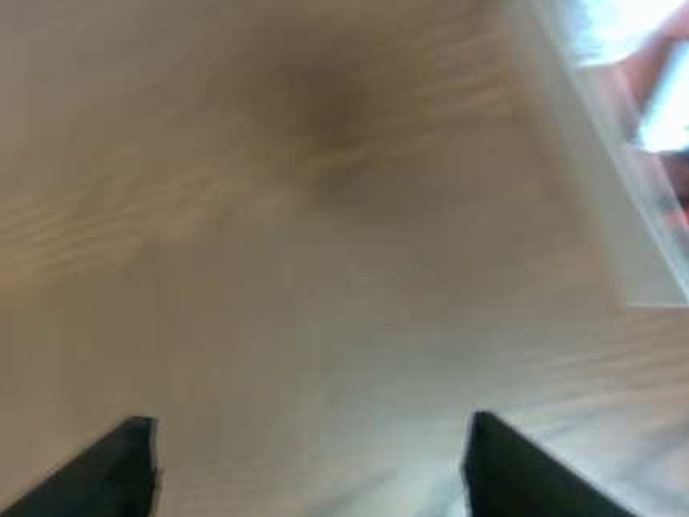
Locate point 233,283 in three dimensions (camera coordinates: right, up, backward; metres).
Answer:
(-0.074, -0.016, -0.339)

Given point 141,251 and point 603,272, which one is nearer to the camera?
point 603,272

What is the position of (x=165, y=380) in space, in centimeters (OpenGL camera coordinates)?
(-12.2, -8.3, -34.1)

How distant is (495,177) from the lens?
319 mm

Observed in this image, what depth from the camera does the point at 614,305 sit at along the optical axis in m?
0.304

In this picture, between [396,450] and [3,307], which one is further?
[3,307]

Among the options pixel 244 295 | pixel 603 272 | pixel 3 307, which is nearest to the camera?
pixel 603 272

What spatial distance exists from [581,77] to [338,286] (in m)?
0.190

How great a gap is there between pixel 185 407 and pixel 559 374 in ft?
0.761

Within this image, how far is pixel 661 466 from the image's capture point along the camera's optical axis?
0.294 metres

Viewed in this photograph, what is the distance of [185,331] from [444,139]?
0.208 m

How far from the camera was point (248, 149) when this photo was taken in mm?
345

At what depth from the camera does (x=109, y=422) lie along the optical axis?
345 mm

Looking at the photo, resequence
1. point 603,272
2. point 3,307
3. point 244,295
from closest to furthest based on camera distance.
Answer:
point 603,272 → point 244,295 → point 3,307

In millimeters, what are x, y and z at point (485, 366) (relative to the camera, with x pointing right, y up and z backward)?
(82, -63, -312)

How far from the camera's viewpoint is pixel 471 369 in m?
0.313

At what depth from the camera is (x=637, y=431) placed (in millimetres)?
297

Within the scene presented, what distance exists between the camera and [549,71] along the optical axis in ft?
1.047

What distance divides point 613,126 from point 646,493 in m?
0.205

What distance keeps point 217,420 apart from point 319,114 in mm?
211

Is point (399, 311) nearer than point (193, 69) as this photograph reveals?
Yes

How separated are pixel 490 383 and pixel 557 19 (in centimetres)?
22.1

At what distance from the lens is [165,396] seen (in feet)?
1.115
